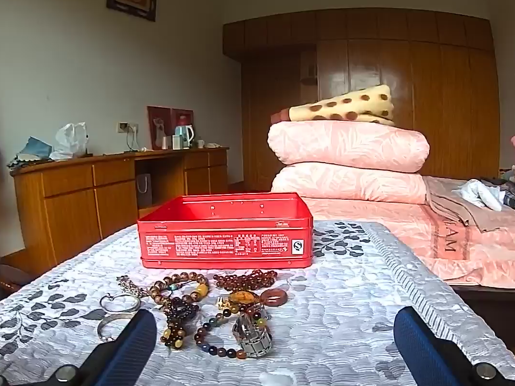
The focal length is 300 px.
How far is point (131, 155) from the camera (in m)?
1.89
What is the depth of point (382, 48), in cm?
300.8
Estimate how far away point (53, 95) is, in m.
1.56
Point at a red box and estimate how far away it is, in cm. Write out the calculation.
Position in the image: (236, 230)
Opposite edges: (138, 233), (312, 229)
Size in pixels = √((312 - 138)² + (233 - 229)²) = 174 px
True size ≈ 24.0 cm
Depth = focal length · true size / size in pixels = 300 · 24.0 / 174 = 41.4 cm
